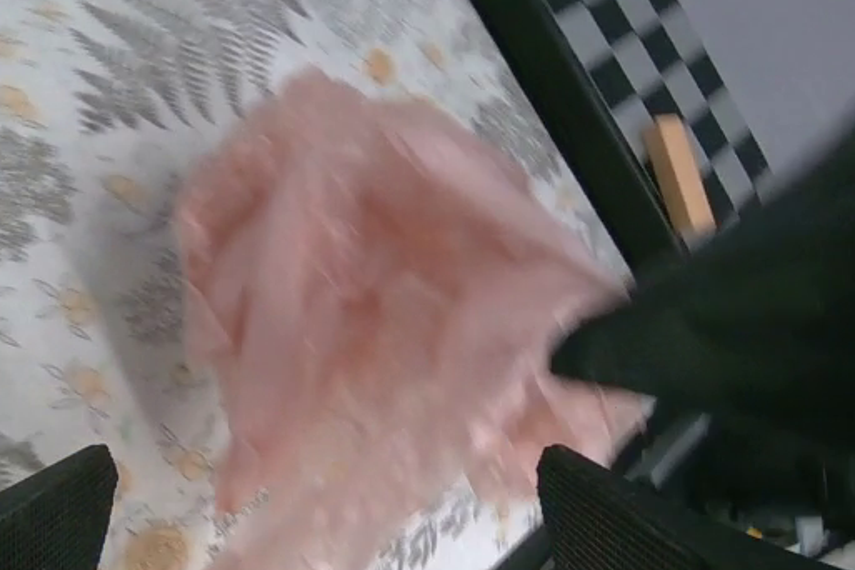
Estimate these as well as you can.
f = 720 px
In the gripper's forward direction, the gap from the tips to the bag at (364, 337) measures 0.067 metres.
